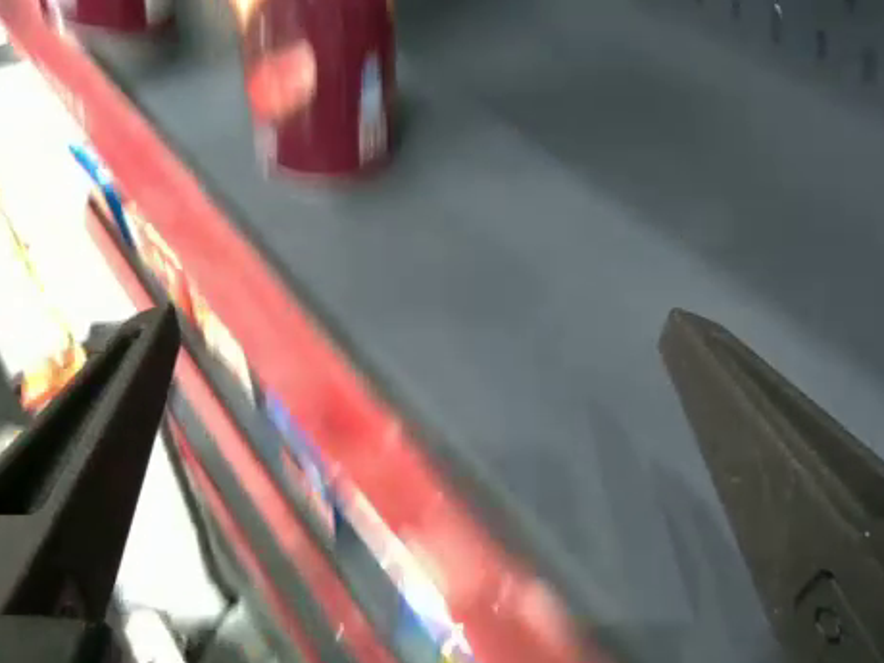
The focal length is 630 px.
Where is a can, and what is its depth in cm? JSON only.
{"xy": [316, 41], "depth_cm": 23.3}
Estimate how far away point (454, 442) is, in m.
0.21
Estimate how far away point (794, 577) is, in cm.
8.4
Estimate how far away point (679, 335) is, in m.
0.12
